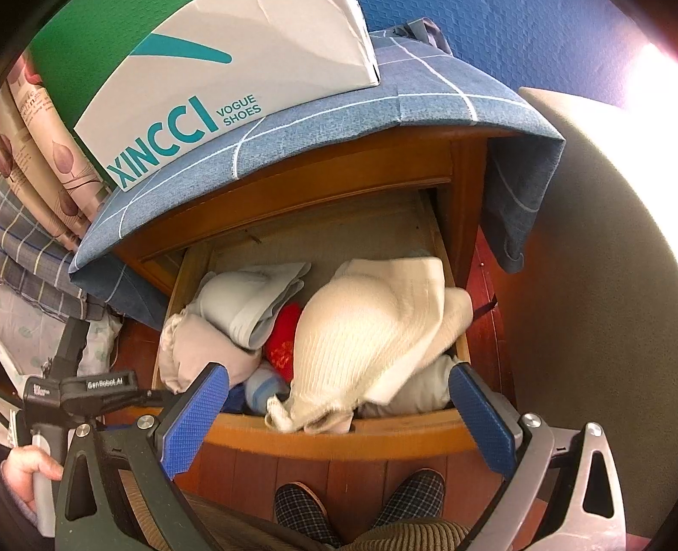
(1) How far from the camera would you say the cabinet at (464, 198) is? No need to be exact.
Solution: Around 195 mm.
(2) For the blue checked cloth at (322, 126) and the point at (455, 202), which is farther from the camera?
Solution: The point at (455, 202).
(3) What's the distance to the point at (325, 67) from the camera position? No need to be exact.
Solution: Around 124 mm.
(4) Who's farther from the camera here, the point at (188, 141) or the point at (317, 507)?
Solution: The point at (317, 507).
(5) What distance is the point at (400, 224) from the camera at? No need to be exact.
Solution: Around 357 mm.
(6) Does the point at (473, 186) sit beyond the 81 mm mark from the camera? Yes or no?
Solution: Yes.
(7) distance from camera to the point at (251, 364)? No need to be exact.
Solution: Around 252 mm.
